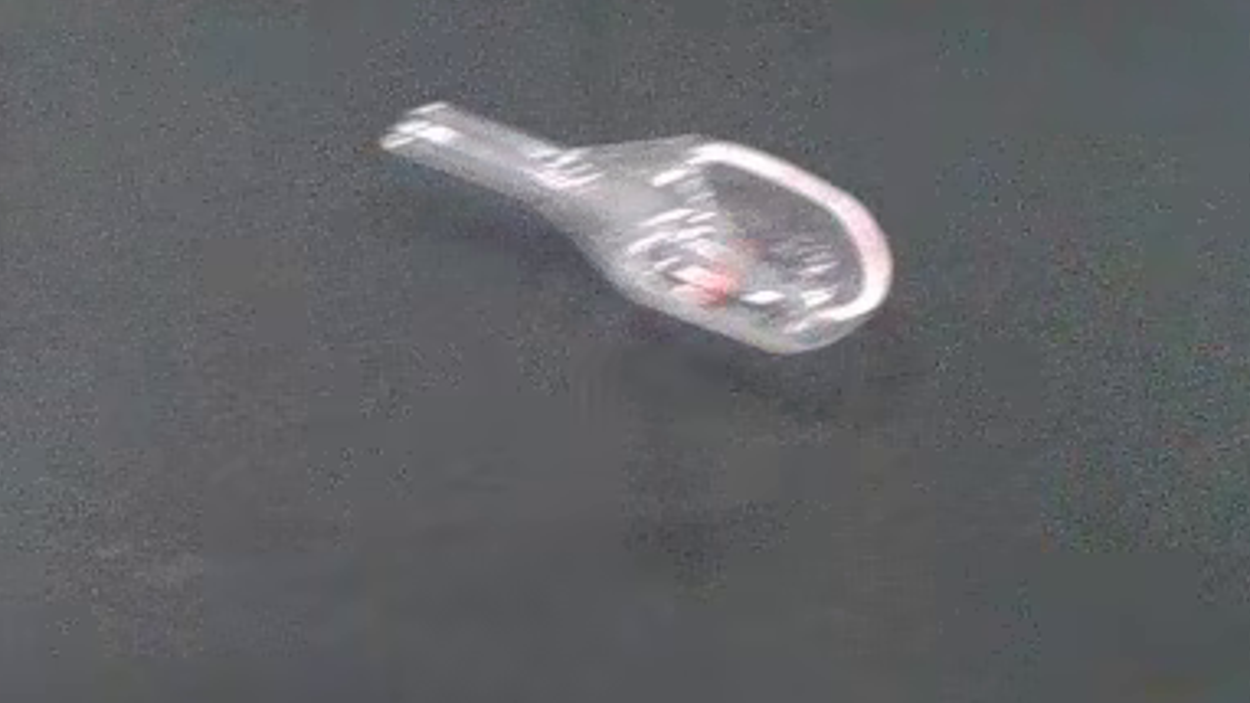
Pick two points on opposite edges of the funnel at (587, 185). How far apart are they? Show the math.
True span ≈ 11.3 cm
Endpoints: (404, 115), (886, 301)
Span in the image = √((886 - 404)² + (301 - 115)²) = 517 px
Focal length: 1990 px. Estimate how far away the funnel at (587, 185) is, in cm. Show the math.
Distance = focal length × true span / span in the image = 1990 × 11.3 / 517 = 43.5 cm
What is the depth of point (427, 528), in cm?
39.0
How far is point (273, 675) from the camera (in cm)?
36.7
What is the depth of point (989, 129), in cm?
47.5
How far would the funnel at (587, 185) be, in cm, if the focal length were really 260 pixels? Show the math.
Distance = focal length × true span / span in the image = 260 × 11.3 / 517 = 5.7 cm
